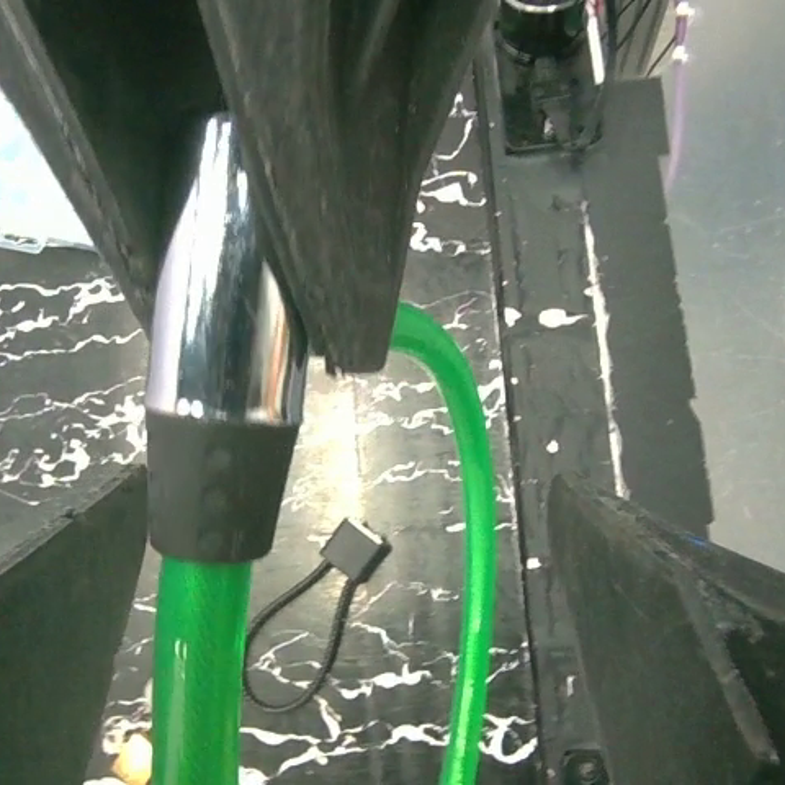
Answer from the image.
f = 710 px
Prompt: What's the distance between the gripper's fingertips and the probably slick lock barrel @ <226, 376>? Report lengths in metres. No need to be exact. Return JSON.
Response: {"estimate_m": 0.07}

